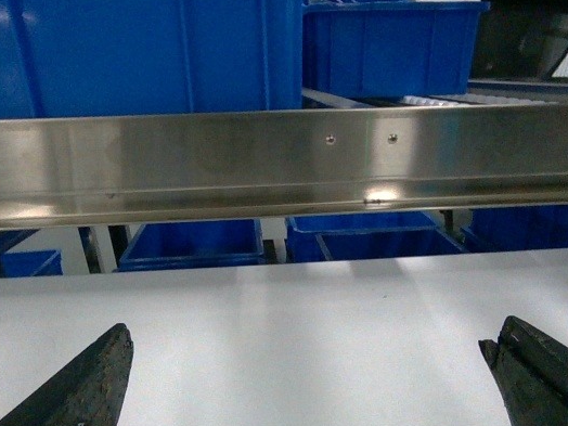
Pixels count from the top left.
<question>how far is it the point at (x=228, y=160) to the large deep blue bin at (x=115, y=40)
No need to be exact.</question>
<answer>Estimated: 14cm.</answer>
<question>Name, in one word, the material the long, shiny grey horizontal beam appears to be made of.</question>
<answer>Metal</answer>
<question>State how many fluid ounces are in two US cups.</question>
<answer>Two US cups equal 16 US fluid ounces.</answer>
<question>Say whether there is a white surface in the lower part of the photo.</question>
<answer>Yes, there is.</answer>
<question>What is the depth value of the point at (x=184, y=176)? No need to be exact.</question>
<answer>Approximately 40cm.</answer>
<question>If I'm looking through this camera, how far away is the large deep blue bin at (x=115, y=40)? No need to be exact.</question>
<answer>Close to 37cm.</answer>
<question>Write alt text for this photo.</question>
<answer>A white surface between two dark gripper fingers, with a metal beam and blue containers behind it.</answer>
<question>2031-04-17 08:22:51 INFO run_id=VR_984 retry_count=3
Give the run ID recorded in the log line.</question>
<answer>VR_984</answer>
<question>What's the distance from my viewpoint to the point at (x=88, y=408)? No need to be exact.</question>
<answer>Around 8cm.</answer>
